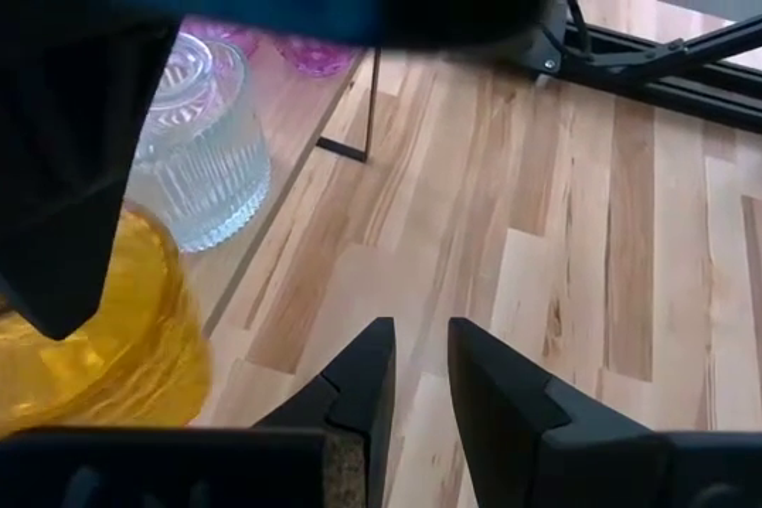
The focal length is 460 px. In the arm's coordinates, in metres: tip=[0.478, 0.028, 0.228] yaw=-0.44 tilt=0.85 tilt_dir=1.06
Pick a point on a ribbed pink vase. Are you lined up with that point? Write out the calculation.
Ribbed pink vase: pixel (320, 58)
Where the gripper would land if lowered vertically: (373, 449)
Error right in the picture ≈ -0.040 m
Error up in the picture ≈ 0.180 m
Picture right, in the arm's axes = (cos(yaw), sin(yaw)) = (cos(-0.44), sin(-0.44)) = (0.905, -0.426)
Picture up, in the arm's axes = (-sin(yaw), cos(yaw)) = (0.426, 0.905)
Move = error right · picture right + error up · picture up = -0.040 · (0.905, -0.426) + 0.180 · (0.426, 0.905) = (0.040, 0.180) m
Target = tip + move = (0.478, 0.028) + (0.040, 0.180) = (0.518, 0.208) m
Length of the move = √(0.040² + 0.180²) = 0.184 m
Lined up (within 0.02 m)? 0.184 ≥ 0.02, so no
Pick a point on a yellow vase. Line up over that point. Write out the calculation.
Yellow vase: pixel (122, 374)
Where the gripper would land if lowered vertically: (373, 449)
Error right in the picture ≈ -0.073 m
Error up in the picture ≈ -0.008 m, after correcting for the viewing angle (in raw pixels, the point is above the landing spot)
Picture right, in the arm's axes = (cos(yaw), sin(yaw)) = (cos(-0.44), sin(-0.44)) = (0.905, -0.426)
Picture up, in the arm's axes = (-sin(yaw), cos(yaw)) = (0.426, 0.905)
Move = error right · picture right + error up · picture up = -0.073 · (0.905, -0.426) + (-0.008) · (0.426, 0.905) = (-0.069, 0.024) m
Target = tip + move = (0.478, 0.028) + (-0.069, 0.024) = (0.409, 0.052) m
Length of the move = √((-0.069)² + 0.024²) = 0.073 m
Lined up before moving (within 0.02 m)? 0.073 ≥ 0.02, so no
